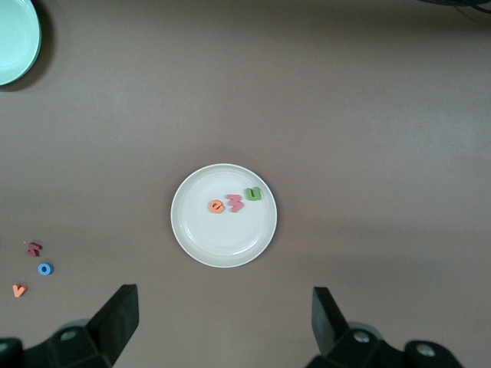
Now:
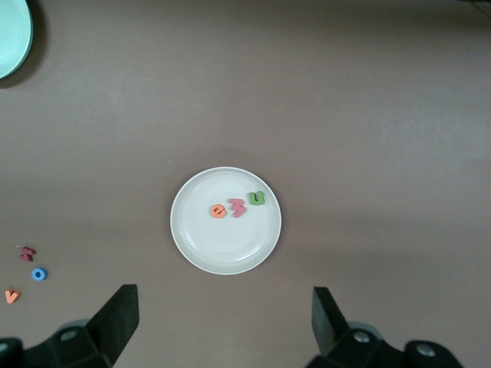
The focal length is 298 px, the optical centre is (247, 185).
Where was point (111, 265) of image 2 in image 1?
[114, 260]
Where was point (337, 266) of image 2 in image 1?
[331, 259]
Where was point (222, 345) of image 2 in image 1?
[222, 337]
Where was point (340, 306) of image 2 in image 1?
on the gripper
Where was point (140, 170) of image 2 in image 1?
[141, 168]
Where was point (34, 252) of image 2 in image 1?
[41, 247]
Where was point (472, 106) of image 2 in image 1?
[458, 104]
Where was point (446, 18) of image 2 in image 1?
[431, 21]
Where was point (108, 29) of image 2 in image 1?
[112, 35]
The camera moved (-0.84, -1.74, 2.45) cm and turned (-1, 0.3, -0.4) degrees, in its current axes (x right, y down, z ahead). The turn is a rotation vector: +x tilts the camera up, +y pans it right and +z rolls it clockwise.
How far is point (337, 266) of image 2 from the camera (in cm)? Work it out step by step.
Match in image 1: (331, 259)
Lens distortion: small
Without the rotation = (331, 259) rotated by (1, -0.3, 0.4) degrees = (328, 254)
Parallax in y = 254 - 266 = -12 px
Pixels from centre = 254 - 185 = 69 px
Depth = (focal length * move down - pixels from centre * move ahead) / parallax = (298 * (-1.74) - 69 * 2.45) / (-12) = (-518.52 - 169.05) / (-12) = -687.57 / (-12) = 57.3 cm
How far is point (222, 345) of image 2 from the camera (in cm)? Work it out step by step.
Match in image 1: (222, 337)
Lens distortion: small
Without the rotation = (222, 337) rotated by (1, -0.3, 0.4) degrees = (220, 330)
Parallax in y = 330 - 345 = -15 px
Pixels from centre = 330 - 185 = 145 px
Depth = (focal length * move down - pixels from centre * move ahead) / parallax = (298 * (-1.74) - 145 * 2.45) / (-15) = (-518.52 - 355.25) / (-15) = -873.77 / (-15) = 58.3 cm
